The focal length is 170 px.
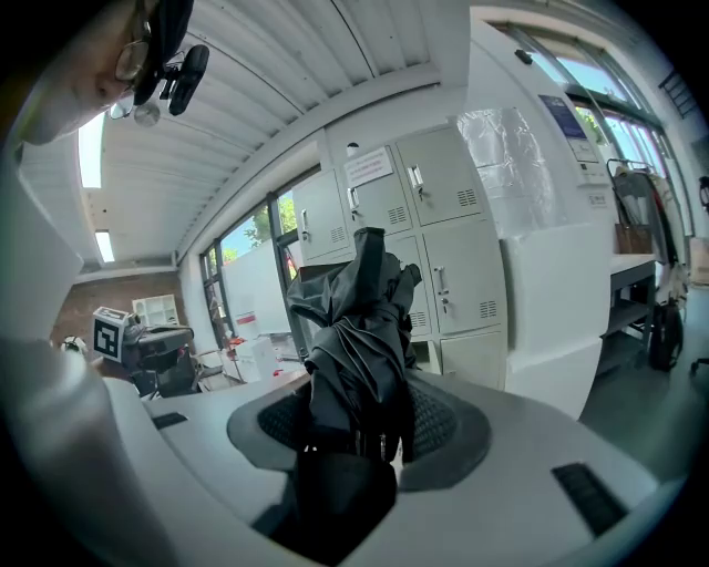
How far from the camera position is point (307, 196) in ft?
2.80

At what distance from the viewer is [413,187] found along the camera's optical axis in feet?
2.11

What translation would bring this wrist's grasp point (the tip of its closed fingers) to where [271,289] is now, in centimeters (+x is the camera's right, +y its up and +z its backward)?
(-116.5, -1.6, -205.8)

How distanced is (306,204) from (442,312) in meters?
0.88

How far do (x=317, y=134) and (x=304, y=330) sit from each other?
2.22 metres

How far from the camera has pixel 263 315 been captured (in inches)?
90.98

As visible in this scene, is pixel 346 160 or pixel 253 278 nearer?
pixel 346 160

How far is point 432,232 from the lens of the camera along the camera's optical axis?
0.64m

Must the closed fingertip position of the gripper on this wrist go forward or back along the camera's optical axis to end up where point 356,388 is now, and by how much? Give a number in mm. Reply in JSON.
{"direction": "back", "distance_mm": 24}

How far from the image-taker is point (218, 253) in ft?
8.80

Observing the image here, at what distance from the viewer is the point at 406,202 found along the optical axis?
2.178 ft

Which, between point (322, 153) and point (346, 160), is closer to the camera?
point (346, 160)

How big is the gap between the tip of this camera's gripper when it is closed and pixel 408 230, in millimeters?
675

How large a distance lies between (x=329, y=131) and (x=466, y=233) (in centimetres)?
159.6

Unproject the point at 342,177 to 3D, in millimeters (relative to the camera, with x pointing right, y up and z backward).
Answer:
(-71, 542, -761)

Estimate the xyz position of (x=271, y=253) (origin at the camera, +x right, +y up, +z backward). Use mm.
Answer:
(-1147, 428, -2100)

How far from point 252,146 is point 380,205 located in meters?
1.91

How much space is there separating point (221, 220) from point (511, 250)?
3.36 meters

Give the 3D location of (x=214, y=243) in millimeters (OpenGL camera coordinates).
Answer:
(-2804, 820, -2660)

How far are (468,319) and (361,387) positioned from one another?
0.71 metres

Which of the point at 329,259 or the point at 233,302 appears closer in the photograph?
the point at 329,259

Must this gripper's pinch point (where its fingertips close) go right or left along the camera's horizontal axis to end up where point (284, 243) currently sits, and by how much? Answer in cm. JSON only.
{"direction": "left", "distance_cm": 87.3}

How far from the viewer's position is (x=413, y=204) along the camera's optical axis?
2.143 ft

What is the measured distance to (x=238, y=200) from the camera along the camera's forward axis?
186.9 cm

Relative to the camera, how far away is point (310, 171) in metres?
1.72

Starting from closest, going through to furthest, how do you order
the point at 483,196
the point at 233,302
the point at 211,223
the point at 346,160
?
the point at 483,196 → the point at 346,160 → the point at 211,223 → the point at 233,302

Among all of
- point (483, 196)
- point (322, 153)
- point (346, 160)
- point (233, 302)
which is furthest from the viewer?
point (233, 302)
